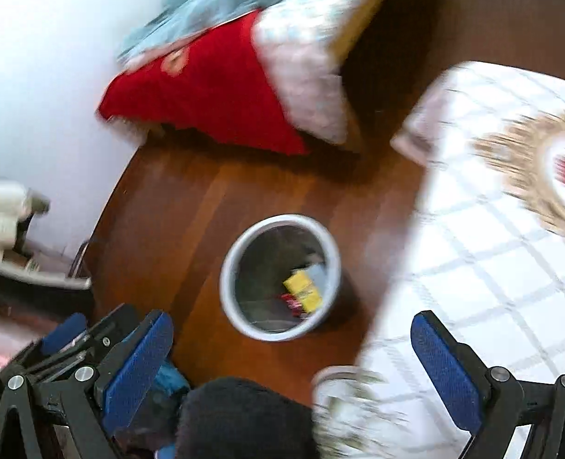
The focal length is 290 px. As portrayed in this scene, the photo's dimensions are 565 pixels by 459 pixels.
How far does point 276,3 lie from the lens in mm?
587

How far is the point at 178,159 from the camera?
1381 millimetres

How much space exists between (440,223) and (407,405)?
177 millimetres

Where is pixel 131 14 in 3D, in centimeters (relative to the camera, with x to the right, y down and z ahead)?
(-96.8, -135.5, 123.4)

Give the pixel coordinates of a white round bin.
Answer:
[231, 259]

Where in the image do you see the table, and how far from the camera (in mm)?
(502,287), 199 mm

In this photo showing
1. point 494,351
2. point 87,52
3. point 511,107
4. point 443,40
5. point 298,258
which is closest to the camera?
point 494,351

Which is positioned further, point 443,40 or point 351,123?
point 443,40

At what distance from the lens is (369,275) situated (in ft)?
2.279

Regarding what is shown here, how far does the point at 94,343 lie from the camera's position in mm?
183

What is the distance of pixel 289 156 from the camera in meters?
0.994

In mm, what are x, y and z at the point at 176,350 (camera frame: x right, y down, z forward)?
(-382, 430, 908)

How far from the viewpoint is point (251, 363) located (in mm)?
754

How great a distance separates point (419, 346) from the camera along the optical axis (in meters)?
0.097

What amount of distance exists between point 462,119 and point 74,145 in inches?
70.78

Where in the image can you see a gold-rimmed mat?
[536, 182]

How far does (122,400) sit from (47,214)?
1.798 meters

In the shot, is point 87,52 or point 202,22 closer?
point 202,22

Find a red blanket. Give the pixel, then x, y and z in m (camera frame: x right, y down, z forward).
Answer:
(220,97), at (-0.191, -0.399, 0.787)

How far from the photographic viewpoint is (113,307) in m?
1.206

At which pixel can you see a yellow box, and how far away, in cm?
(303, 287), 66.9 cm

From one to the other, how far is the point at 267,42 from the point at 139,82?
0.752 m
